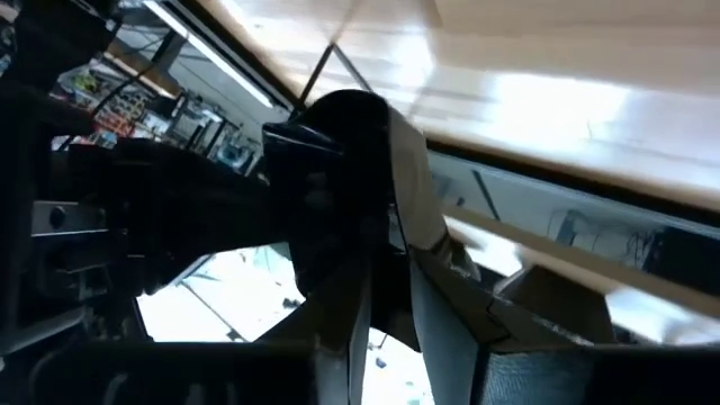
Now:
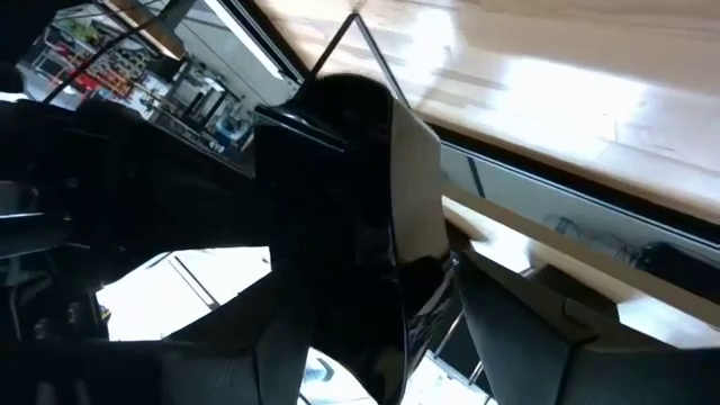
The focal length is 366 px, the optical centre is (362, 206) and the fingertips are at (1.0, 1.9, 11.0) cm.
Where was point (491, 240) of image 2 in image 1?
[482, 246]
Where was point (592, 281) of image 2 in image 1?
[577, 277]
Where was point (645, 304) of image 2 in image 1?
[632, 295]
